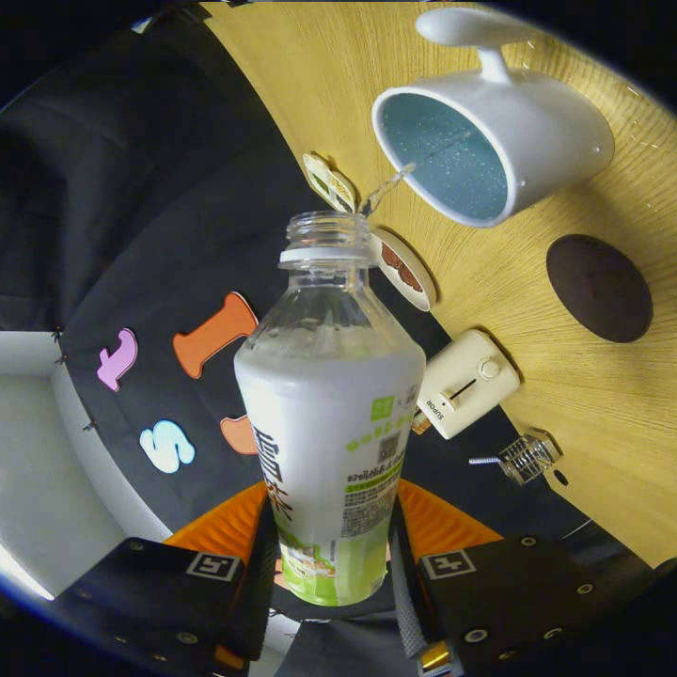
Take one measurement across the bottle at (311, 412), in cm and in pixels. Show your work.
Actual size ~ 5.2 cm
Edge pixels: (253, 427), (420, 386)
Size in pixels = sqrt((420 - 253)**2 + (427 - 386)**2) = 172 px
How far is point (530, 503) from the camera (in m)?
0.668
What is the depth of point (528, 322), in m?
0.306
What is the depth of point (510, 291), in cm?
29.8
